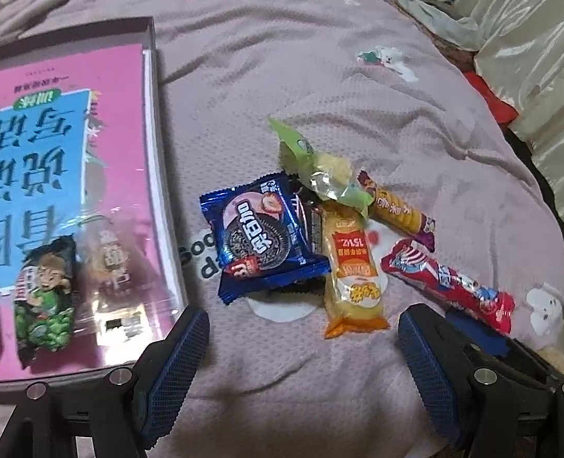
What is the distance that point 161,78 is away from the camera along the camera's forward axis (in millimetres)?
260

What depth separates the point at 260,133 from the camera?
0.26m

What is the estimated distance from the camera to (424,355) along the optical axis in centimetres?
8.7

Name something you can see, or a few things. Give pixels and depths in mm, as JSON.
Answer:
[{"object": "dark green packet", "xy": [46, 299], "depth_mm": 135}, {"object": "red pack", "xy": [448, 284], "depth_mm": 207}, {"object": "blue cookie pack", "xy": [264, 232], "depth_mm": 188}, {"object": "shallow tray", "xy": [144, 35], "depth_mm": 257}, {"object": "orange-yellow pack", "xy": [356, 274], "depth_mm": 203}]

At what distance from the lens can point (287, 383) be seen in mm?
182

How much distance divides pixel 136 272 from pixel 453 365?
15.5 cm

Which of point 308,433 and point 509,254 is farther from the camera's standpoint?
point 509,254

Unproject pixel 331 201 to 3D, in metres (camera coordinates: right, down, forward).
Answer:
(0.035, -0.019, 0.226)

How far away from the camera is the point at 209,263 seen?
20.4 centimetres

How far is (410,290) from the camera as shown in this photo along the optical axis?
0.756 ft

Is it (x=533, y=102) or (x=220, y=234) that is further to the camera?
(x=533, y=102)

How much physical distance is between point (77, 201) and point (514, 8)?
5.878 feet

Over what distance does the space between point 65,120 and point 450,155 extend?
1.323 ft

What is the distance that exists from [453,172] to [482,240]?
8.2cm

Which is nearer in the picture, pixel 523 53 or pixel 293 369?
pixel 293 369

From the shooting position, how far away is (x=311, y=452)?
167mm

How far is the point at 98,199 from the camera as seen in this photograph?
0.19 metres

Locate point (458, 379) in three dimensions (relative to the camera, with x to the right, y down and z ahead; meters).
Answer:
(0.047, 0.041, 0.070)
